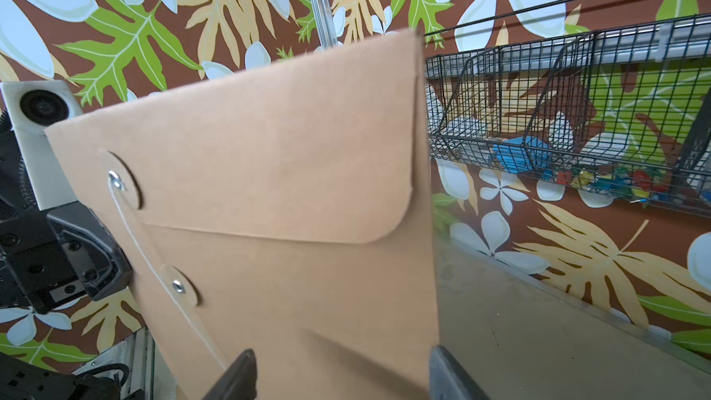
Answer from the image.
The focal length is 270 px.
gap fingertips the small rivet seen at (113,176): 0.13 m
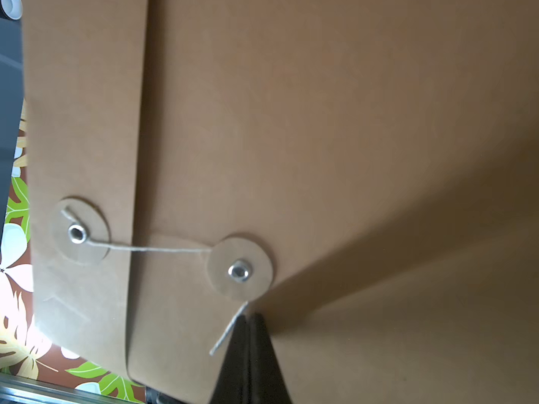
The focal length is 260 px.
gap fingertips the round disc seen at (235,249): 0.03 m
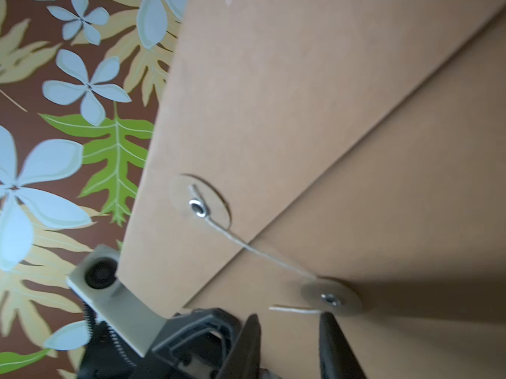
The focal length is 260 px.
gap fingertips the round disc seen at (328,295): 0.02 m
